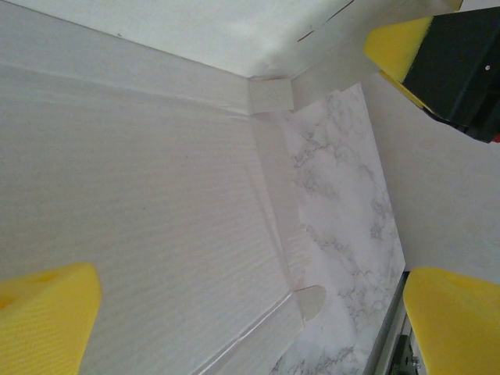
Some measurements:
The fingertips would come level with the off-white cardboard at 141,194 after a forward move of 46mm.
In the gripper frame, the vertical correction needed to align with the off-white cardboard at 141,194 is 3mm up.
The arm's lateral step to align the jaws with the off-white cardboard at 141,194 is 49mm left.
